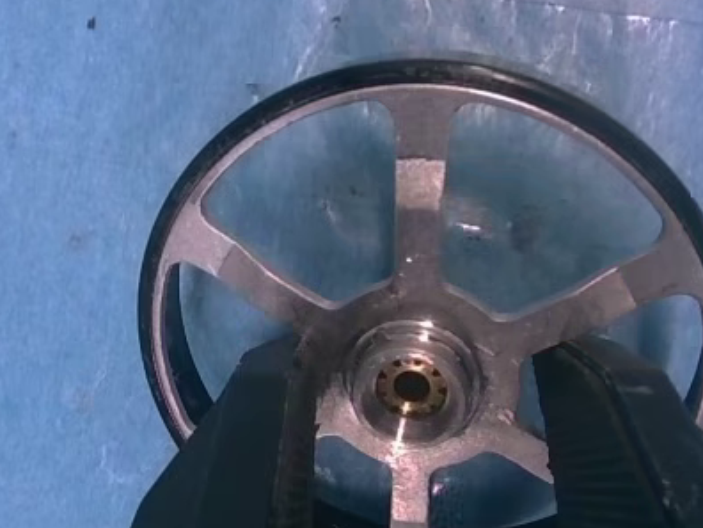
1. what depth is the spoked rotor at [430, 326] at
~9.8 cm
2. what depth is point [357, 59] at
~12.2 cm
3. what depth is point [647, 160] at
~9.6 cm
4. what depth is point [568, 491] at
~8.6 cm
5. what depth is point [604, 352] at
~9.0 cm
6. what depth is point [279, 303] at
~10.3 cm
